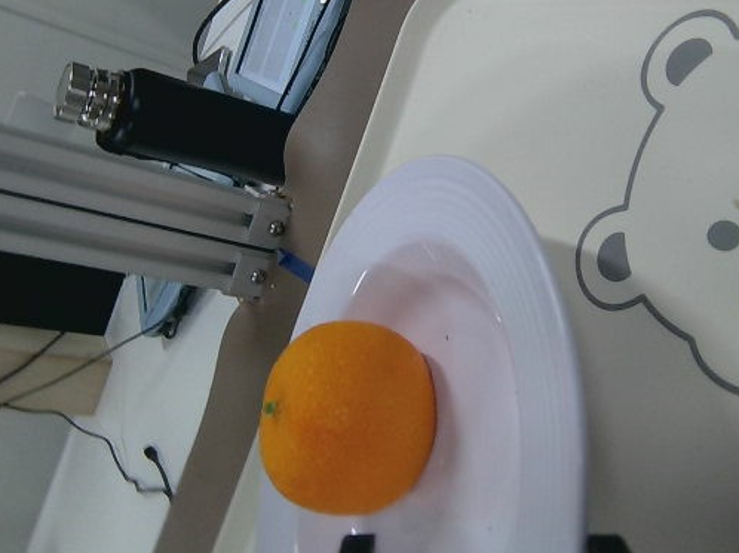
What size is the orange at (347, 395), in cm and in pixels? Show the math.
Physical size ≈ 6.2 cm
Opposite edges: (347, 320), (347, 513)
Apparent size = 513 - 320 = 193 px
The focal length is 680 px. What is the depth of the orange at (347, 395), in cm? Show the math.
Depth = focal length * physical size / apparent size = 680 * 6.2 / 193 = 21.8 cm
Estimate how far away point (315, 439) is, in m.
0.216
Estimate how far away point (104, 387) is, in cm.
83.6
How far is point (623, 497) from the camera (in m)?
0.212
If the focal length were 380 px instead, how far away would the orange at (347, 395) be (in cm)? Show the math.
Depth = focal length * physical size / apparent size = 380 * 6.2 / 193 = 12.2 cm
